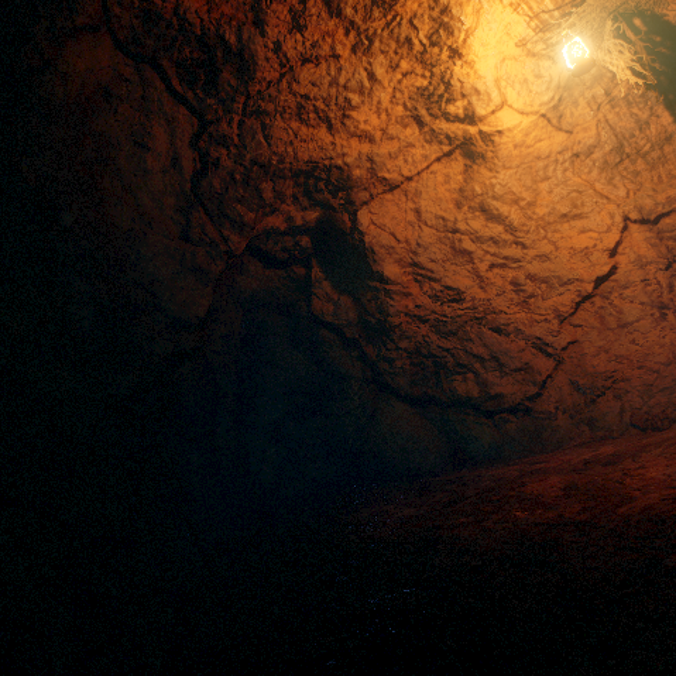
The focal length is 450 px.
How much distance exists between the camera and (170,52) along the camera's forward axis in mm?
3939

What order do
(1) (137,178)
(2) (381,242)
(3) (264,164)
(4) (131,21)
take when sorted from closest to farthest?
1. (4) (131,21)
2. (1) (137,178)
3. (3) (264,164)
4. (2) (381,242)

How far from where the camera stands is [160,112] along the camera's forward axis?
425 centimetres

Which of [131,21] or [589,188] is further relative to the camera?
[589,188]

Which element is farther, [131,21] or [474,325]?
[474,325]

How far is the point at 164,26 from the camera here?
368cm

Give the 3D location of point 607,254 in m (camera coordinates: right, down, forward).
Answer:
(3.53, -1.11, 5.91)

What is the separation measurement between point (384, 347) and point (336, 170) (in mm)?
2644

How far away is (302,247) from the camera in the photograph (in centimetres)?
648

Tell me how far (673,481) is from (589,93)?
5365 millimetres

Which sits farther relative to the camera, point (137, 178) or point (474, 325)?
point (474, 325)

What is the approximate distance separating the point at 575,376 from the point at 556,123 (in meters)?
3.46

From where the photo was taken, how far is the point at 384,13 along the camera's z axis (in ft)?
14.3

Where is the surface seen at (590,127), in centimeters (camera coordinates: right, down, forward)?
(351, -293, 614)

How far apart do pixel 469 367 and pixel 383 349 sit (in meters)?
1.25

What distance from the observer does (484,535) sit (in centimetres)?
278

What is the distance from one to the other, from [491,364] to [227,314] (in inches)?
147

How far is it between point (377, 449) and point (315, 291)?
8.13 feet

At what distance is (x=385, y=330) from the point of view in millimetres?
6711

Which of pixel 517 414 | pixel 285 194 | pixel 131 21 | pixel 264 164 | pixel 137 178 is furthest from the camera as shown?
pixel 517 414

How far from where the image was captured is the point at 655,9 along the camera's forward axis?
539cm

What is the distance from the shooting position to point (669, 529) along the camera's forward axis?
2.19 metres

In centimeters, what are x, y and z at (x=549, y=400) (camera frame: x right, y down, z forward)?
(269, 77, 585)
